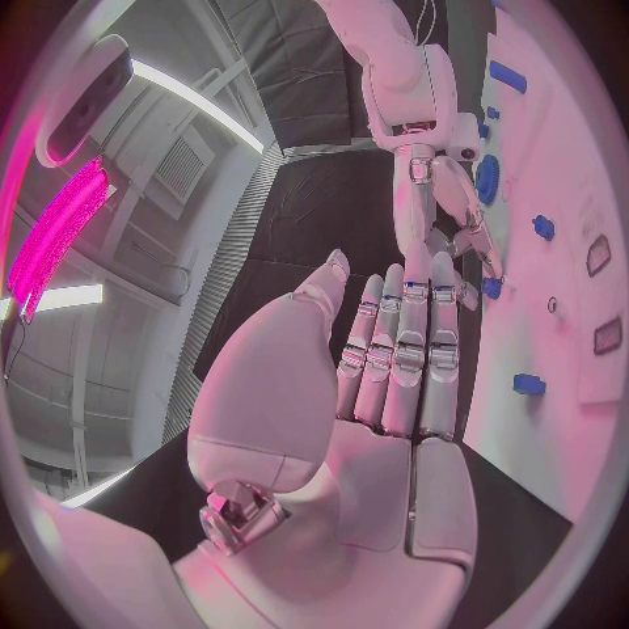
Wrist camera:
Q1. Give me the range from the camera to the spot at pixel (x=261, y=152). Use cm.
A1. Looks like 159.7 centimetres.

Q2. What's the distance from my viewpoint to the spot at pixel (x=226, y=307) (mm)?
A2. Roughly 1143 millimetres.

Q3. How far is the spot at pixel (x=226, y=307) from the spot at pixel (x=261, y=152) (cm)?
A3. Looks like 148.5 centimetres.

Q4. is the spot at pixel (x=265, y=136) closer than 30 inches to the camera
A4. No.

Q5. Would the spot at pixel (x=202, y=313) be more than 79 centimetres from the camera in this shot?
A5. Yes.

